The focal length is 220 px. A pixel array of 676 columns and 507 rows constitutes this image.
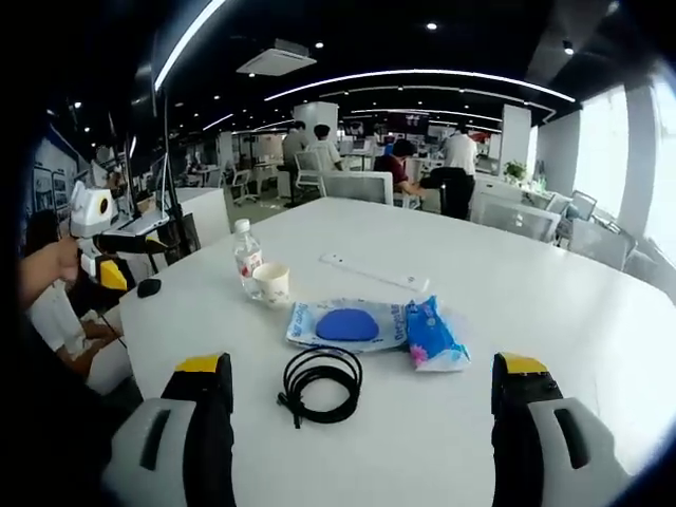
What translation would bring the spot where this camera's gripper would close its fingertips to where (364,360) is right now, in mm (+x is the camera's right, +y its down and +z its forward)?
(3, 116, 221)

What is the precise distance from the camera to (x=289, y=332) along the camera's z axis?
375 mm

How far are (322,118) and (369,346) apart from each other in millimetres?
6183

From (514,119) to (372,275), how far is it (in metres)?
5.870

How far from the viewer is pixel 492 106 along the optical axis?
13.204 ft

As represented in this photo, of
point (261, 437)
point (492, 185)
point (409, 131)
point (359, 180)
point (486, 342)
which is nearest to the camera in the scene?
point (261, 437)

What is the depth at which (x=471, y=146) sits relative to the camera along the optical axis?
8.326ft

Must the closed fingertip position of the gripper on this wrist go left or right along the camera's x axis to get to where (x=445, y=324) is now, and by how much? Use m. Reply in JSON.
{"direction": "right", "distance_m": 0.133}

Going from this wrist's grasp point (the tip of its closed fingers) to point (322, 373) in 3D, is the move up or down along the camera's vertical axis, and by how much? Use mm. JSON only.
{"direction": "down", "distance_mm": 127}

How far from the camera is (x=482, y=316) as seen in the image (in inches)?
16.79

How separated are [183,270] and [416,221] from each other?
0.936m

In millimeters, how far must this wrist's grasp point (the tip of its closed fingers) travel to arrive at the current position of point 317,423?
222

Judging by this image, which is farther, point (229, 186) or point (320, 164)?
point (229, 186)

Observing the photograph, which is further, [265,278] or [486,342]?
[265,278]

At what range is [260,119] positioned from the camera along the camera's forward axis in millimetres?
5213

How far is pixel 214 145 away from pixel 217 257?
6.207 meters

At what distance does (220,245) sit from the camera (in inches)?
29.07

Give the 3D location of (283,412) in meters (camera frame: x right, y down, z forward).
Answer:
(-0.106, 0.224, 0.258)

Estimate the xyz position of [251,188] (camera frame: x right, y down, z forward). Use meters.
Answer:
(-2.489, -1.663, 4.752)

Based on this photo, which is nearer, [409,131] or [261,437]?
[261,437]

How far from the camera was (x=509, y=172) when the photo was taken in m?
2.647

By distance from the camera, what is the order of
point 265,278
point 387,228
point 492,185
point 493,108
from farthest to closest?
1. point 493,108
2. point 492,185
3. point 387,228
4. point 265,278

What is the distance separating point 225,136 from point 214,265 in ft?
19.873

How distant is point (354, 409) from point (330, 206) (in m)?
1.001

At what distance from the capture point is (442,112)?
4739 mm

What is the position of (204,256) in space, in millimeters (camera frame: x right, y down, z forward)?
(-539, -8, 664)

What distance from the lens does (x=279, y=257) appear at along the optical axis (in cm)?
66.1
